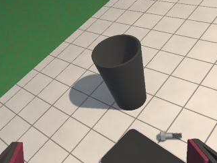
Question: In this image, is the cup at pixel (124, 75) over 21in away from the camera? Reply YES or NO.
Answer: NO.

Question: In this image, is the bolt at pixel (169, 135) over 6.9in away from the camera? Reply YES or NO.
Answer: YES.

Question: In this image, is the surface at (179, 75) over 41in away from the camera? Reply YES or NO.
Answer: NO.

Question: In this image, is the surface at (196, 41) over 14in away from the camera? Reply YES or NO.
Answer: YES.

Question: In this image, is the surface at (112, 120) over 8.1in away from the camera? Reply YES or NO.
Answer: YES.

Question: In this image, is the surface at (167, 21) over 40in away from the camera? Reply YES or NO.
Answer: NO.

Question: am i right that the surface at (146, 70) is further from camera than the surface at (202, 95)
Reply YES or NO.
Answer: YES.

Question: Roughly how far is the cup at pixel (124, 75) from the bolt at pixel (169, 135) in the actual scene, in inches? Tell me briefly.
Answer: My estimate is 4.2in.

